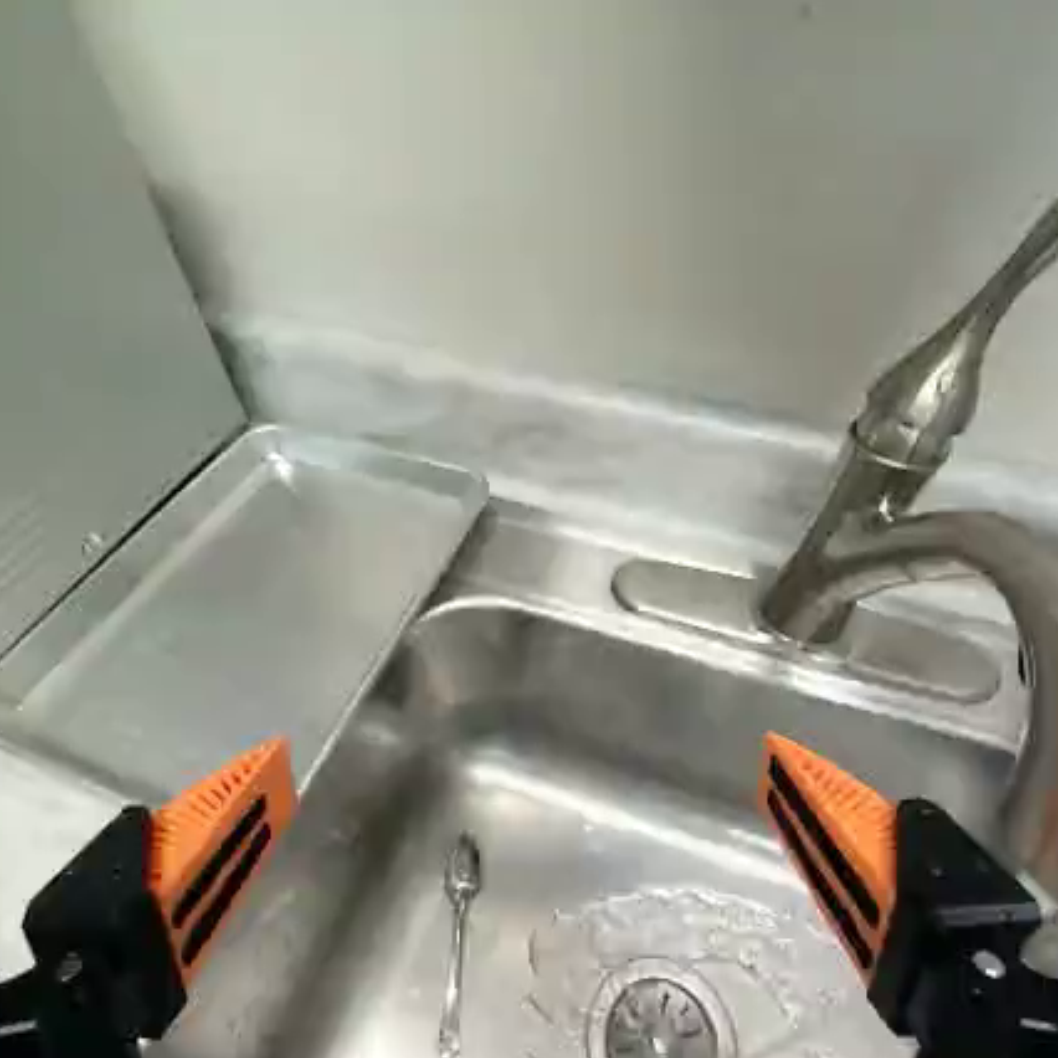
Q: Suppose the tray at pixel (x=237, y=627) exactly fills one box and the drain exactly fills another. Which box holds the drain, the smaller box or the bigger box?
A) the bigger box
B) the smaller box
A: B) the smaller box
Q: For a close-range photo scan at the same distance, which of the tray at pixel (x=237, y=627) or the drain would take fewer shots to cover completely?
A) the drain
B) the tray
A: A) the drain
